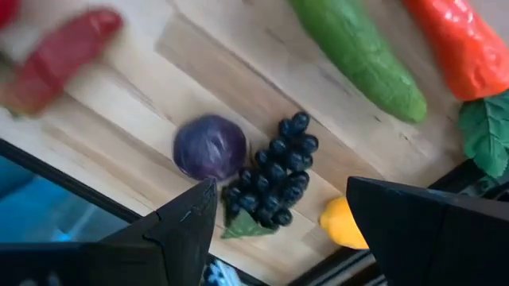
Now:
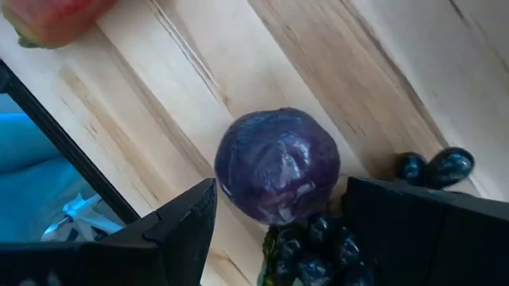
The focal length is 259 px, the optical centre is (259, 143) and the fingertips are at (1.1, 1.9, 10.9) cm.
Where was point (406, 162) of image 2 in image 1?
[282, 125]
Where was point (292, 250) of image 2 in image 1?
[235, 194]
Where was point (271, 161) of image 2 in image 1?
[203, 148]
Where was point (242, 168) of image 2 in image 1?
[189, 157]
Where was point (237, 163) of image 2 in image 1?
[185, 154]
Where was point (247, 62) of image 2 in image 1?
[177, 93]
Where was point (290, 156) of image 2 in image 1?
[212, 143]
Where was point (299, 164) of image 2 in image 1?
[218, 146]
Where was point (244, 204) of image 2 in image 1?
[196, 175]
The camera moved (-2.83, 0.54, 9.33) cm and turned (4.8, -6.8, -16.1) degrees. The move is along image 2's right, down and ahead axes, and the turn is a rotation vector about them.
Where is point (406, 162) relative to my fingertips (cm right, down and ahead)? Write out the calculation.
In image 1: (282, 125)
Lens distortion: small
Without the rotation = (282, 125) rotated by (-4.8, 6.8, 16.1) degrees = (314, 158)
Parallax in x = 314 − 406 = -92 px
Pixels from centre = 314 − 259 = 55 px
Depth = (focal length × move right − pixels from centre × move ahead) ÷ parallax = (259 × (-2.83) − 55 × 9.33) ÷ (-92) = (-732.97 − 513.15) ÷ (-92) = -1246.12 ÷ (-92) = 13.5 cm
Right of the camera = (x − centre x) × depth ÷ focal length = (406 − 259) × 13.5 ÷ 259 = 7.7 cm
Down from the camera = (y − centre y) × depth ÷ focal length = (162 − 143) × 13.5 ÷ 259 = 1.0 cm
Offset = (right, down, depth) − fingertips = (7.7, 1.0, 13.5) − (1.1, 1.9, 10.9) = (6.6, -0.9, 2.6) cm
Between the fingers? no
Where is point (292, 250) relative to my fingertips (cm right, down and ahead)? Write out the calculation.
In image 1: (235, 194)
Lens distortion: small
Without the rotation = (235, 194) rotated by (-4.8, 6.8, 16.1) degrees = (249, 212)
Parallax in x = 249 − 292 = -43 px
Pixels from centre = 249 − 259 = -10 px
Depth = (focal length × move right − pixels from centre × move ahead) ÷ parallax = (259 × (-2.83) − (-10) × 9.33) ÷ (-43) = (-732.97 − (-93.3)) ÷ (-43) = -639.67 ÷ (-43) = 14.9 cm
Right of the camera = (x − centre x) × depth ÷ focal length = (292 − 259) × 14.9 ÷ 259 = 1.9 cm
Down from the camera = (y − centre y) × depth ÷ focal length = (250 − 143) × 14.9 ÷ 259 = 6.2 cm
Offset = (right, down, depth) − fingertips = (1.9, 6.2, 14.9) − (1.1, 1.9, 10.9) = (0.8, 4.3, 4.0) cm
Between the fingers? no
